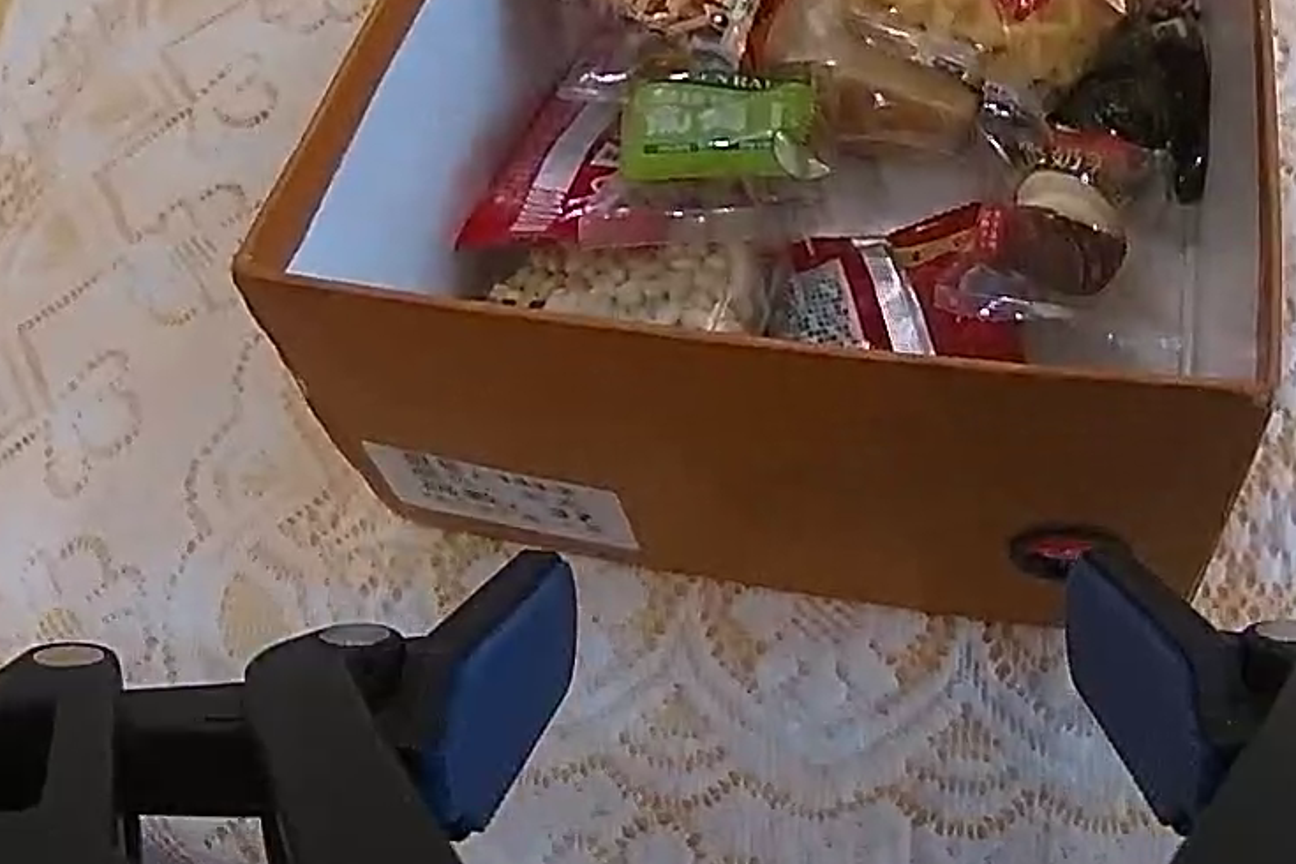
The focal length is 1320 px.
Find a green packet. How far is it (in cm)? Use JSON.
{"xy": [716, 124], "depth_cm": 33.5}
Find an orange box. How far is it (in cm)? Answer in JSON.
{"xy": [785, 466], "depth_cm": 26.9}
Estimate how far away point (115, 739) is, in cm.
7.8
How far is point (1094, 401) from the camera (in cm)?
23.5
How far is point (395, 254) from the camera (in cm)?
32.4
